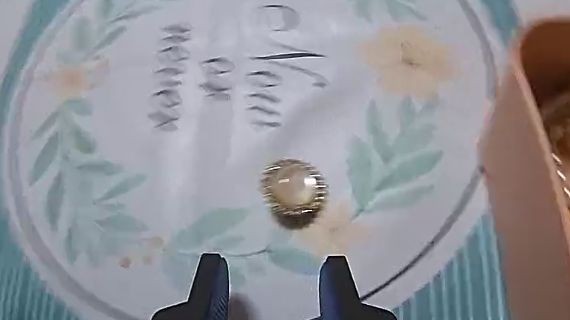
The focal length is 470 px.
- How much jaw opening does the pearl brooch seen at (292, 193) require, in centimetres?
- About 1.9 cm
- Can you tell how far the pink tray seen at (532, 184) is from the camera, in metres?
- About 0.100 m
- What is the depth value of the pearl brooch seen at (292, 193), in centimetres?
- About 14.7 cm
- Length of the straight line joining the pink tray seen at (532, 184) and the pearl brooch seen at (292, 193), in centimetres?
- About 7.3 cm
